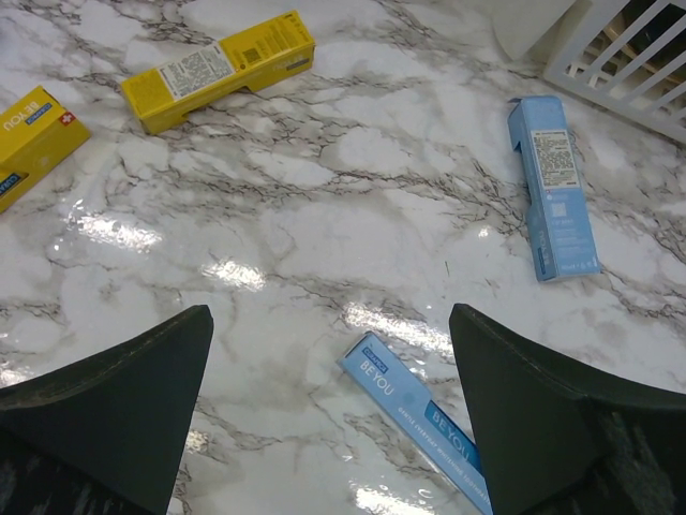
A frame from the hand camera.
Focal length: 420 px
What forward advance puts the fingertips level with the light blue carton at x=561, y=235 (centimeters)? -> 15.2
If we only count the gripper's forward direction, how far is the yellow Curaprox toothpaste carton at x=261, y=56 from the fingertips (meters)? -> 0.271
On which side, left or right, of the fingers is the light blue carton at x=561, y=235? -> right
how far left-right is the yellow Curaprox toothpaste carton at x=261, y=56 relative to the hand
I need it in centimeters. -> 6.2 to the left
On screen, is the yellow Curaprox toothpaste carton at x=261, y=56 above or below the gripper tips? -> above
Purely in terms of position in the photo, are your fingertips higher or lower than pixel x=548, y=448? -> higher
